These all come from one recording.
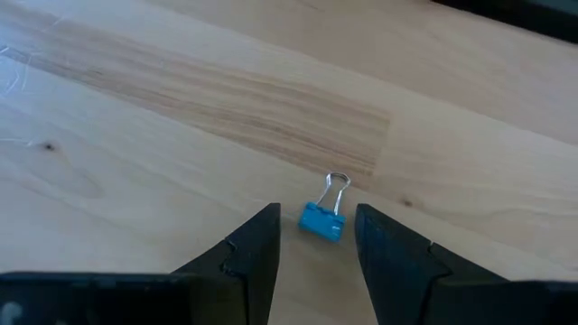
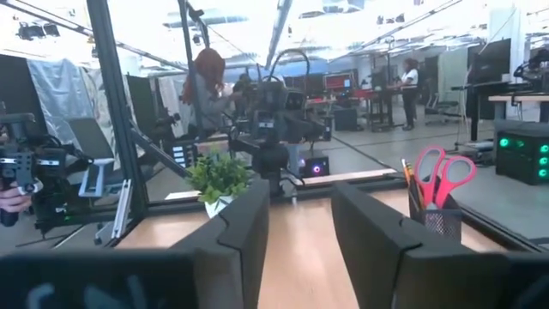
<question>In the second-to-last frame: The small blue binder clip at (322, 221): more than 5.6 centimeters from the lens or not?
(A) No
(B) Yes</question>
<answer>B</answer>
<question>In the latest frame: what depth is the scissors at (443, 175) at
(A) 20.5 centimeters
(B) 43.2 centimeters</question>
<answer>B</answer>
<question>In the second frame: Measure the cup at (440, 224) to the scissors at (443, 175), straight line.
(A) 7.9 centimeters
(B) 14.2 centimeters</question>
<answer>A</answer>
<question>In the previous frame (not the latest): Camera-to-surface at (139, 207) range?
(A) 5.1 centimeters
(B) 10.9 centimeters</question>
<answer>B</answer>
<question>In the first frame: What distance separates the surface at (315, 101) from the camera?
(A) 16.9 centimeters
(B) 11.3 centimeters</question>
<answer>B</answer>
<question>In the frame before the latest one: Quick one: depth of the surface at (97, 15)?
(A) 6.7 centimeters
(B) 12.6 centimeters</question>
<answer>B</answer>
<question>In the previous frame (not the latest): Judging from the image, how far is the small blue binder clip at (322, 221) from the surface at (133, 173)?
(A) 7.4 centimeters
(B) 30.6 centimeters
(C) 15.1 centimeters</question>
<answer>A</answer>
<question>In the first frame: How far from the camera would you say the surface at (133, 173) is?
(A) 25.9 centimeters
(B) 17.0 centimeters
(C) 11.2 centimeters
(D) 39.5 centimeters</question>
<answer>C</answer>
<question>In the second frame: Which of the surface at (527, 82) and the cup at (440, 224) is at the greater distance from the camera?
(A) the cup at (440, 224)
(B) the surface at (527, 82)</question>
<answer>B</answer>
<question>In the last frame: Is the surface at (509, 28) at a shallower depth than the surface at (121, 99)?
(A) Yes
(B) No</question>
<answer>B</answer>
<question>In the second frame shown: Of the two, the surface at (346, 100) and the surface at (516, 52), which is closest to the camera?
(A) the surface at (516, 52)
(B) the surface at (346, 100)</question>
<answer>A</answer>
